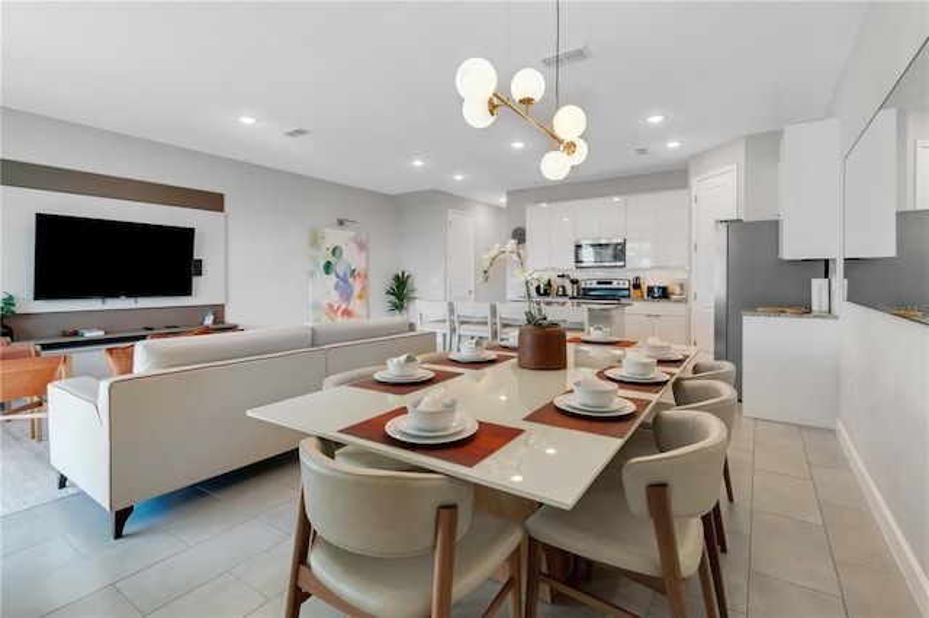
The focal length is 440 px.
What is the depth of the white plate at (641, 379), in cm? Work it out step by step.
Endpoints: (604, 375), (671, 376)
Physical size ≈ 26.8 cm
Apparent size = √((671 - 604)² + (376 - 375)²) = 67 px
Distance from the camera = focal length · physical size / apparent size = 440 · 26.8 / 67 = 176.0 cm
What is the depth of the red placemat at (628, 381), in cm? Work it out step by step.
Endpoints: (596, 373), (670, 380)
Physical size ≈ 28.5 cm
Apparent size = √((670 - 596)² + (380 - 373)²) = 74 px
Distance from the camera = focal length · physical size / apparent size = 440 · 28.5 / 74 = 169.5 cm
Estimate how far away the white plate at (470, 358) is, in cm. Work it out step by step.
Endpoints: (448, 358), (497, 356)
Physical size ≈ 24.9 cm
Apparent size = √((497 - 448)² + (358 - 356)²) = 49 px
Distance from the camera = focal length · physical size / apparent size = 440 · 24.9 / 49 = 223.6 cm
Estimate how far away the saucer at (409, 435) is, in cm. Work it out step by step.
Endpoints: (384, 430), (478, 427)
Physical size ≈ 25.2 cm
Apparent size = √((478 - 384)² + (430 - 427)²) = 94 px
Distance from the camera = focal length · physical size / apparent size = 440 · 25.2 / 94 = 118.0 cm
